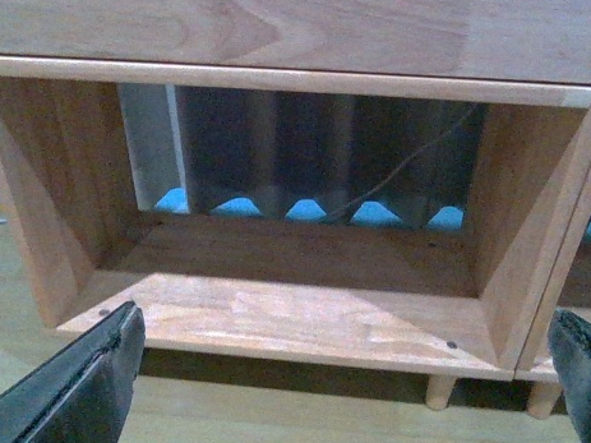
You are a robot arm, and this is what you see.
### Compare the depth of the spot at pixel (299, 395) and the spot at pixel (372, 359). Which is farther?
the spot at pixel (299, 395)

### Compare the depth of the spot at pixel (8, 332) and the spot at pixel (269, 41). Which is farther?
the spot at pixel (8, 332)

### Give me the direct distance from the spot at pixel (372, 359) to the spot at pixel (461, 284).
20.7 cm

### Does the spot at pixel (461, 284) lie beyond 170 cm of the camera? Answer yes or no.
no

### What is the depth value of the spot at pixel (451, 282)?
74.7 cm

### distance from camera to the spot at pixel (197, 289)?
73.3 cm

